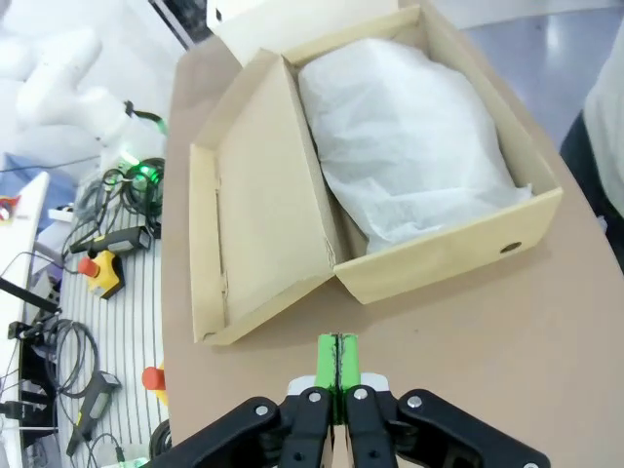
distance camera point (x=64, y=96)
64.3 centimeters

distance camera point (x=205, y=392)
41.9 centimeters

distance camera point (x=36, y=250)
90.5 centimeters

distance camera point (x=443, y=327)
33.1 centimeters

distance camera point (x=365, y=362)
35.3 centimeters

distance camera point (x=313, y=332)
39.1 centimeters

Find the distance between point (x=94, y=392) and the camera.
58.4 centimeters

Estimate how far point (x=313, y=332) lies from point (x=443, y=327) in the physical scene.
14.3 centimeters

